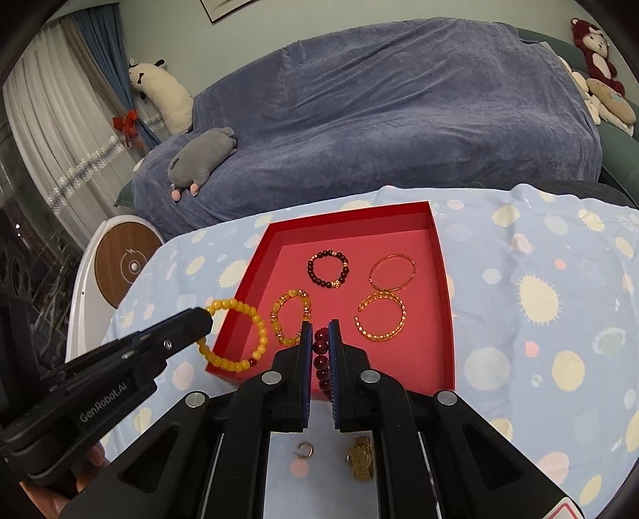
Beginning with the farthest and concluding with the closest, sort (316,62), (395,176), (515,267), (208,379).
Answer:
(316,62)
(395,176)
(208,379)
(515,267)

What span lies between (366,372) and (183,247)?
0.61m

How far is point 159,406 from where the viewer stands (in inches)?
10.40

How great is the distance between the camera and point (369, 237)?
354 mm

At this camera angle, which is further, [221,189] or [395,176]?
[221,189]

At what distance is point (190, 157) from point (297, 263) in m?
1.00

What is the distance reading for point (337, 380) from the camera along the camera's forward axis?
0.08m

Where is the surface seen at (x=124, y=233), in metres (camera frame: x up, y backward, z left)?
(0.167, -0.900, 0.940)

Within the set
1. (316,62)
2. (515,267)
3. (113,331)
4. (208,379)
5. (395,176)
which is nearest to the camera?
(515,267)

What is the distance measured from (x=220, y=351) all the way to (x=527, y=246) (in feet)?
1.33

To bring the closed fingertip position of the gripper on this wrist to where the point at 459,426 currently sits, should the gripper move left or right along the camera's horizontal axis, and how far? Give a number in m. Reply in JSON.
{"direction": "right", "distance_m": 0.038}

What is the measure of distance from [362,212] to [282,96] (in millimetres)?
1136

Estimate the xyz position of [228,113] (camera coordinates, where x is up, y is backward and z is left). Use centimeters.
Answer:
(94.5, -121.4, 56.2)

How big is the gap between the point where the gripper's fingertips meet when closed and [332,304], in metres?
0.17

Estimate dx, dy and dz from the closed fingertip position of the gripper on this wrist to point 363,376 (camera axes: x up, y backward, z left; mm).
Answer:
(-1, 50, -14)

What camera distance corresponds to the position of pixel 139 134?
116.4cm

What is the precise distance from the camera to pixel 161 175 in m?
1.02

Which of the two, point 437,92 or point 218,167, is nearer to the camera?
point 437,92

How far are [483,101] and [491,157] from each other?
1.195 feet

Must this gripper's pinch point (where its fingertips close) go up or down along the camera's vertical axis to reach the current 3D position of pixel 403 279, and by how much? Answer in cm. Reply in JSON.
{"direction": "up", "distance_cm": 2.3}

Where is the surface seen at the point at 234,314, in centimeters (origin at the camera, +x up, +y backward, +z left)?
(-5.6, -28.7, 10.6)

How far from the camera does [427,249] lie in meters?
0.30

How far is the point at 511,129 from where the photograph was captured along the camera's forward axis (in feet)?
1.86

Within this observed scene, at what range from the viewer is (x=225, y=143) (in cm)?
112.5

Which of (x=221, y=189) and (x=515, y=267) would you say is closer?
(x=515, y=267)

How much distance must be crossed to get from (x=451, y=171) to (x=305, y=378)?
85.0cm

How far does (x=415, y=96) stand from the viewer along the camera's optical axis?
0.82 meters
